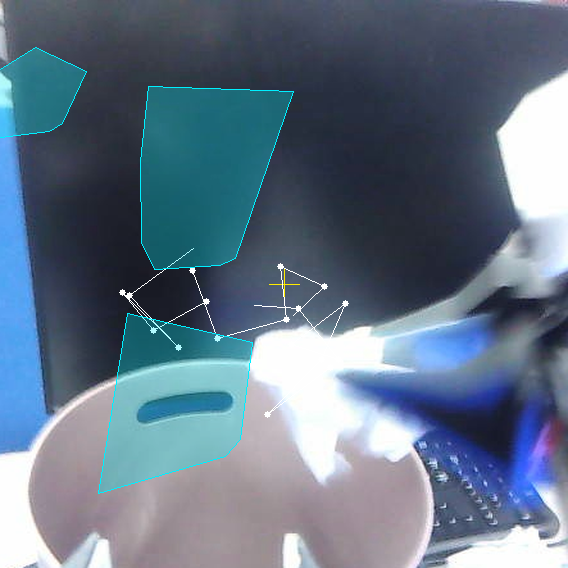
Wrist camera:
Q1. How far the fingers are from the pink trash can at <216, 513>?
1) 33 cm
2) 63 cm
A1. 1

